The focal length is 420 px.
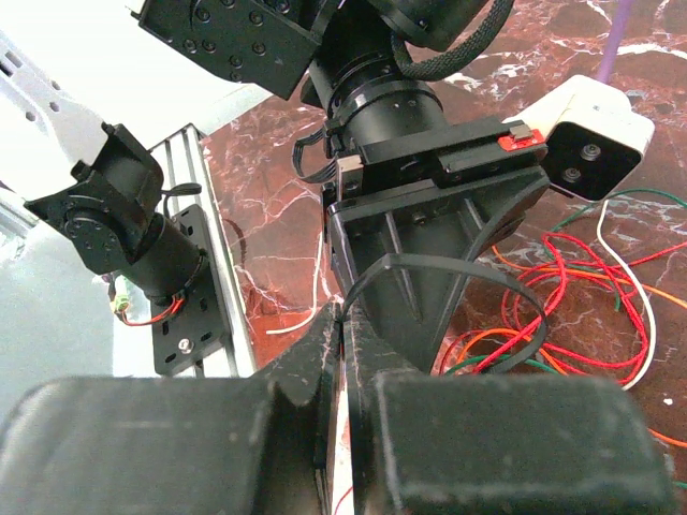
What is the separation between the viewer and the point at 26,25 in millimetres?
490

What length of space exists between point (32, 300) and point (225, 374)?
336 millimetres

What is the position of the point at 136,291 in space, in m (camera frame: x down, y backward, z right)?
(0.030, -0.409, -0.205)

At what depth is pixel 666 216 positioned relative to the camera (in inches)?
10.29

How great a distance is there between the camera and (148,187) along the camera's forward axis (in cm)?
32.2

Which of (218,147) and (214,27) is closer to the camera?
(214,27)

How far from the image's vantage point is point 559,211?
0.962ft

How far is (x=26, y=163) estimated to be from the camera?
258mm

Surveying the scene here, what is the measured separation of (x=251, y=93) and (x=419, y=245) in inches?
20.06

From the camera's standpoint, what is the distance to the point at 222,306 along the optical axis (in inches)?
14.14

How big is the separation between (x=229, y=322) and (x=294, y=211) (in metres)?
0.122

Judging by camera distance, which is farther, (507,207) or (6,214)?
(6,214)

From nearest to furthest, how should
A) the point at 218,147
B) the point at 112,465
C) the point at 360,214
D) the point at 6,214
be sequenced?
the point at 112,465 → the point at 360,214 → the point at 218,147 → the point at 6,214

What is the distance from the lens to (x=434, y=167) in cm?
18.1

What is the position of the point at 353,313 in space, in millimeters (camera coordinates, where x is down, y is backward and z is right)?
(17, -134, 2)

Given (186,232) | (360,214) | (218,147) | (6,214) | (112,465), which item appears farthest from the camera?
(6,214)

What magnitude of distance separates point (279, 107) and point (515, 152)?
425 mm

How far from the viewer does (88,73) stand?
1.775ft

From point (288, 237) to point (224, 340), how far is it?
0.108m

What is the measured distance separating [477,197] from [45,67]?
0.590 meters

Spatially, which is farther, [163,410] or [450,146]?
[450,146]

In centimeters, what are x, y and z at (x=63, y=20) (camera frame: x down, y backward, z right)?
(-28.5, -49.7, -33.6)

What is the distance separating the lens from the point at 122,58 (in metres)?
0.539
